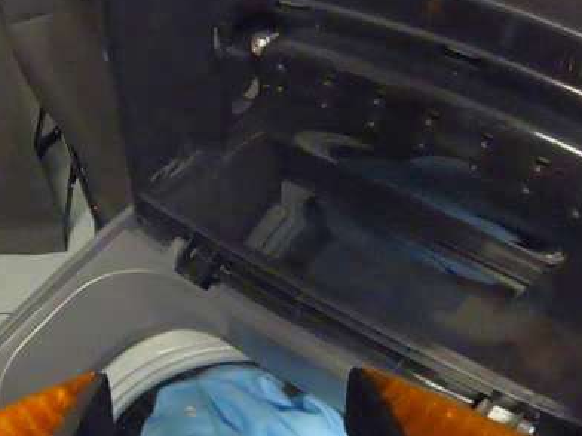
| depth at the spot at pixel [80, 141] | 941 mm |
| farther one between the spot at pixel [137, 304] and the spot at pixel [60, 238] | the spot at pixel [60, 238] |
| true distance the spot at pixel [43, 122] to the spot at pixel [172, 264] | 858 mm |
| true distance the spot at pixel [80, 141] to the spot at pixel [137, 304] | 731 mm |
